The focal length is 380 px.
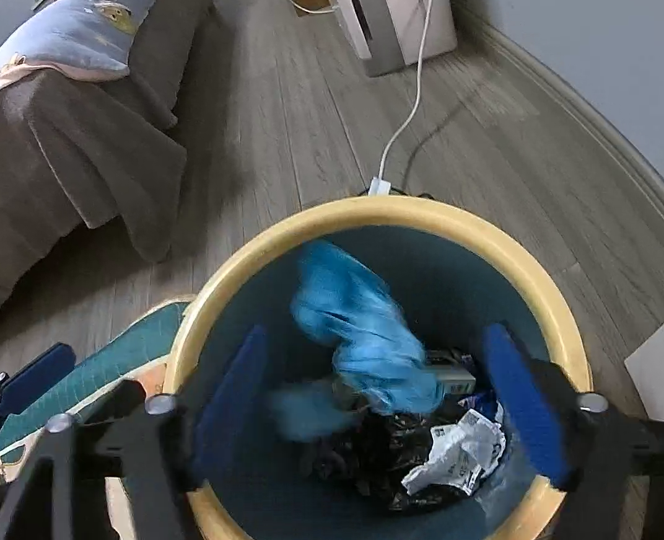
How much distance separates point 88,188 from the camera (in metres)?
0.586

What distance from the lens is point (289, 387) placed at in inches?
13.71

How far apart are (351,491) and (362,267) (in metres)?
0.237

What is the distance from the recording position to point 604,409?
0.227ft

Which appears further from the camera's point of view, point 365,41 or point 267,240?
point 365,41

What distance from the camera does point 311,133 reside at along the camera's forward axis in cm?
76.6

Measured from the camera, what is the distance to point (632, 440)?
0.190 feet

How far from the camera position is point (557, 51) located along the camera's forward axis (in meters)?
0.463

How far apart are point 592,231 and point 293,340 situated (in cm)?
42.2

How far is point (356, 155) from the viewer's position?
0.681m

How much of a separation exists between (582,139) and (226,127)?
0.824m

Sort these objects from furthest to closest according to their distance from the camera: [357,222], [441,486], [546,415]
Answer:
[441,486], [357,222], [546,415]

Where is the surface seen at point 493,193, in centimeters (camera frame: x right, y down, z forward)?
(24.5, -11.4, 53.2)

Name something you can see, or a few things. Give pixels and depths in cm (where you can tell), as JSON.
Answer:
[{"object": "bin", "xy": [567, 317], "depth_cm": 17.3}, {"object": "blue crumpled wrapper", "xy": [366, 323]}]

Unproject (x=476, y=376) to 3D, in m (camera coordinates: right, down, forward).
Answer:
(0.148, 0.114, 0.367)

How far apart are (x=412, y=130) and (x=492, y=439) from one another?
557 millimetres

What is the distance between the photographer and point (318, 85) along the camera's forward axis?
86.2 centimetres

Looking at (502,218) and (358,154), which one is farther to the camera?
(358,154)
